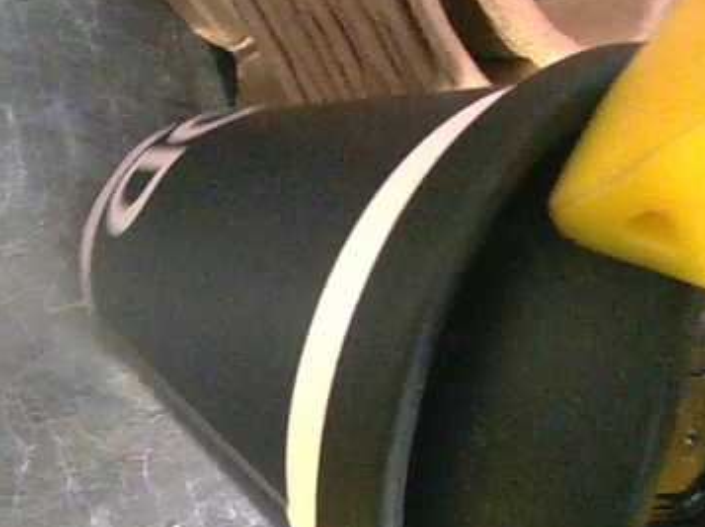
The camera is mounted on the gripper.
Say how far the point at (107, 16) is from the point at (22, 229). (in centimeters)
It's about 6.4 cm.

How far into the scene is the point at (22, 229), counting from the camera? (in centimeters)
Its depth is about 16.5 cm.

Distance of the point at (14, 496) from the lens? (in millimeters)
The depth is 148 mm.

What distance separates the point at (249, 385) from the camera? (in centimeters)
About 9.6 cm from the camera.

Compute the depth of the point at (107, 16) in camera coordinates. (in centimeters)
Its depth is about 19.8 cm.

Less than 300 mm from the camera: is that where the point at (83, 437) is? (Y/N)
Y.

